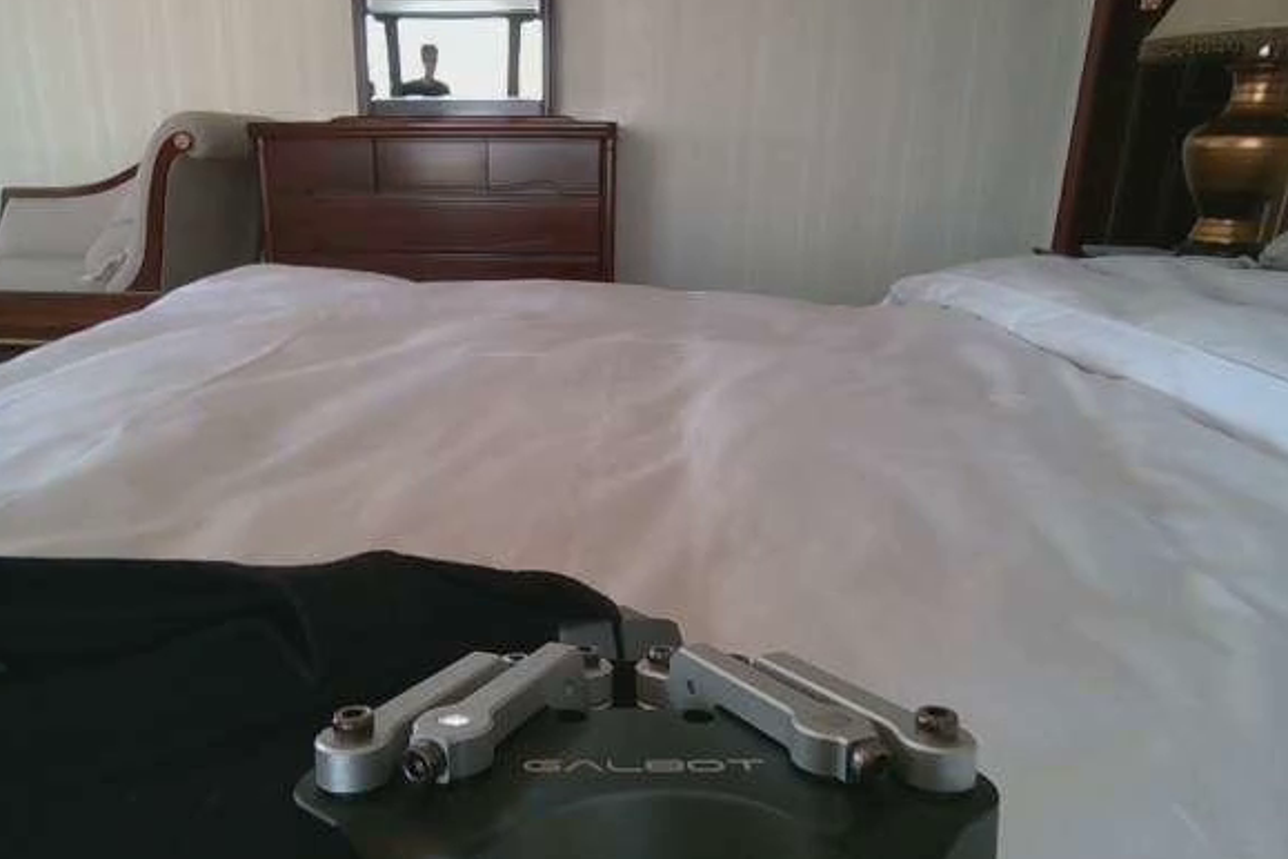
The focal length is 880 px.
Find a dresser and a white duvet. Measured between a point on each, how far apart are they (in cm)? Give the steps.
Dresser: pixel (414, 199), depth ~ 268.7 cm
White duvet: pixel (1008, 532), depth ~ 46.3 cm
Difference in the image plane ~ 105.0 cm
Depth difference = 268.7 - 46.3 = 222.4 cm
Straight-line distance = sqrt(difference in the image plane**2 + depth difference**2) = sqrt(105.0**2 + 222.4**2) = 245.9 cm
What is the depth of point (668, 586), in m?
0.407
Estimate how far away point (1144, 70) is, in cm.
269.6
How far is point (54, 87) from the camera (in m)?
3.116
